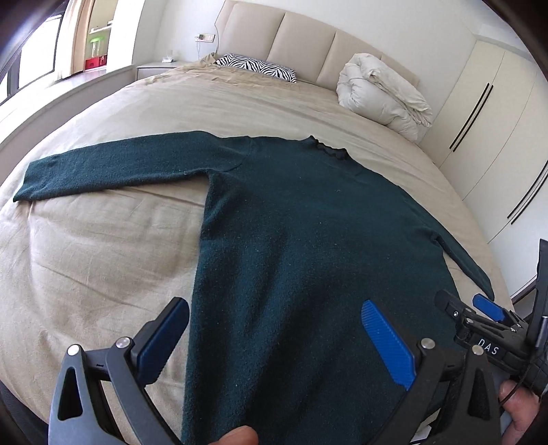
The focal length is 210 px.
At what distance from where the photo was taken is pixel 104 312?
133 mm

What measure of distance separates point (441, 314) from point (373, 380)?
0.20m

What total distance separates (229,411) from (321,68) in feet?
6.61

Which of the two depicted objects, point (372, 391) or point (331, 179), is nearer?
point (372, 391)

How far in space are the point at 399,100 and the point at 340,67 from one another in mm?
692

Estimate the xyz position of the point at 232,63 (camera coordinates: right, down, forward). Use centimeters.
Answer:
(-29.9, -123.9, 111.5)

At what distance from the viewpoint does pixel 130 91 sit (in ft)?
1.45

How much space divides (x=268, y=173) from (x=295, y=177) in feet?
0.16

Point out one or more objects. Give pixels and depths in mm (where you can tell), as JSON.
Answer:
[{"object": "rolled white duvet", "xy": [382, 95], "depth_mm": 980}, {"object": "padded headboard", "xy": [291, 30]}, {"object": "zebra-print pillow", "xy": [257, 67], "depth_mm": 1149}, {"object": "dark teal knit sweater", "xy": [301, 219], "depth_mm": 276}, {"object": "nightstand", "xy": [158, 67]}, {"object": "beige bed", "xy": [102, 239], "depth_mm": 171}]

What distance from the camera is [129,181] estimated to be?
21.7cm

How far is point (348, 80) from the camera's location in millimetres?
1185

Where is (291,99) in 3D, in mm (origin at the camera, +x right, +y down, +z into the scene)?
(81, -592, 779)

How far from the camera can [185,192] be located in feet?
0.82

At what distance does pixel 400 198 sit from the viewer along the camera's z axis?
437mm

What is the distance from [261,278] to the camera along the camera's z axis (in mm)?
198

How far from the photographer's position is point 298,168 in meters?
0.35

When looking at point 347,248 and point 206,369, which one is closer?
point 206,369

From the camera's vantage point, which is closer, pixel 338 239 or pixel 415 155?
pixel 338 239
